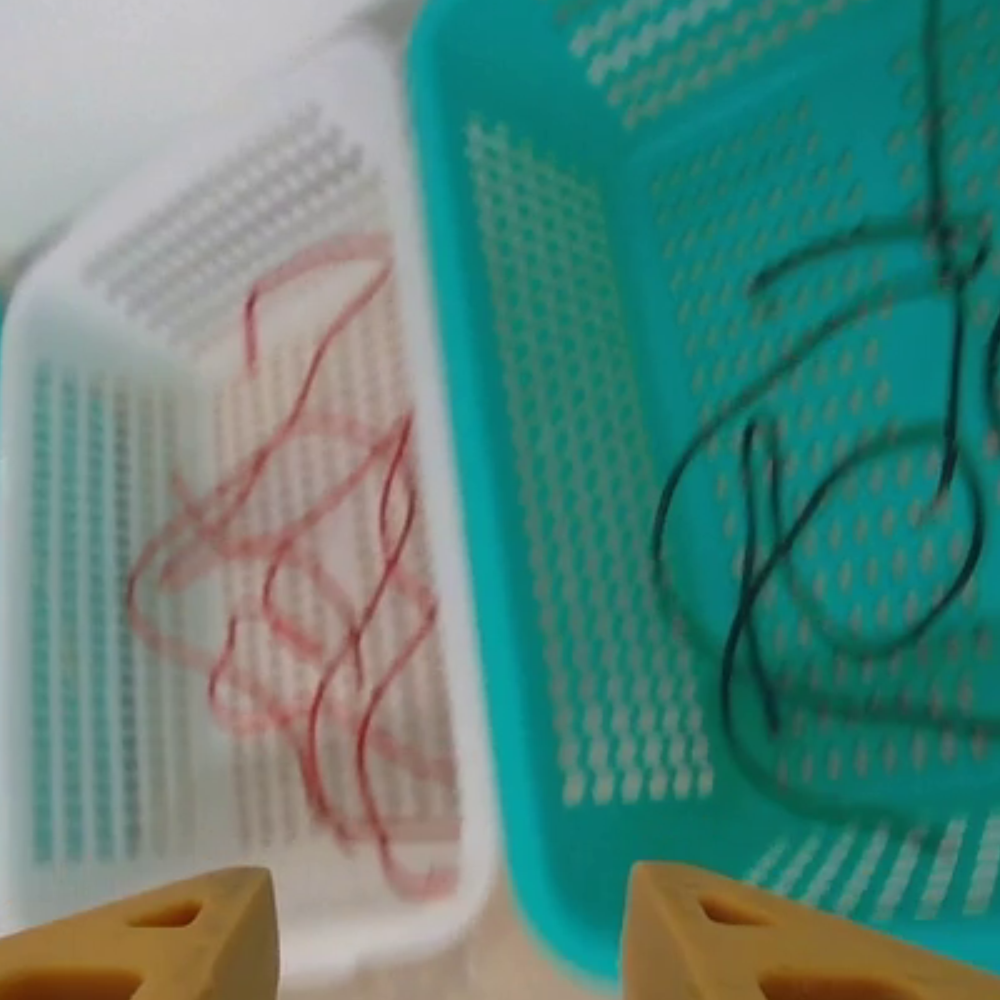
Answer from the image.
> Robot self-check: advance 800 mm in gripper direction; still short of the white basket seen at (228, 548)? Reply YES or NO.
NO
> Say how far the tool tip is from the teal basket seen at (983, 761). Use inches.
11
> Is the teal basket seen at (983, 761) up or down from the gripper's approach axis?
down
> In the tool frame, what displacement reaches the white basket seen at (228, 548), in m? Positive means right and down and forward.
[-0.12, 0.16, 0.40]
